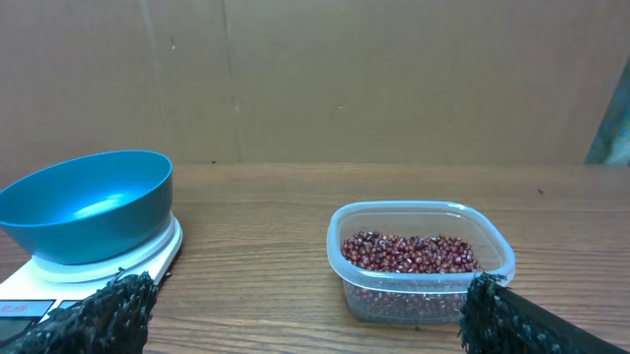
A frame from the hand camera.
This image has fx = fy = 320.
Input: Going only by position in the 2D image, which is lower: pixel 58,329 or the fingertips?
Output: Pixel 58,329 is lower in the 2D image.
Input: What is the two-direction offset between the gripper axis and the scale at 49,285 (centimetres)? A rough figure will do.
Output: The gripper should go 26 cm to the left and 16 cm down.
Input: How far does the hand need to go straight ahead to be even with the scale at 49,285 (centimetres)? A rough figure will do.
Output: That'd be 17 cm.
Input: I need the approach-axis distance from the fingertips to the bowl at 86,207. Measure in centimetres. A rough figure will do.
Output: Approximately 28 cm.
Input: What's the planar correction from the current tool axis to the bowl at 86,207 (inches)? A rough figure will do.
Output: Aligning the claw with the bowl at 86,207 in the gripper's frame takes 11 in to the left and 5 in down.
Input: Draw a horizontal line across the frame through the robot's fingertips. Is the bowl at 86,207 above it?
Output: Yes.
